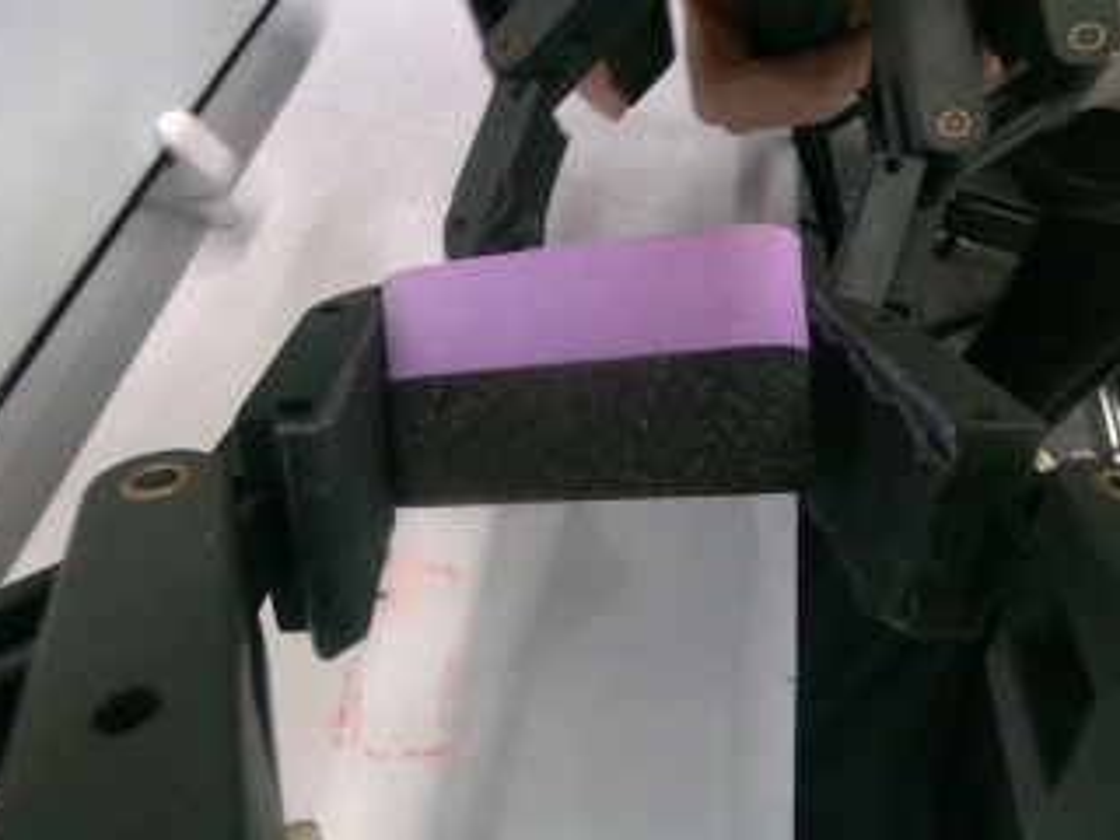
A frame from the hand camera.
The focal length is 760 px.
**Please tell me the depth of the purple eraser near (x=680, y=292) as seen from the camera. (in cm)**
9.8 centimetres.

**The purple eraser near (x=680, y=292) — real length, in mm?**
55 millimetres.

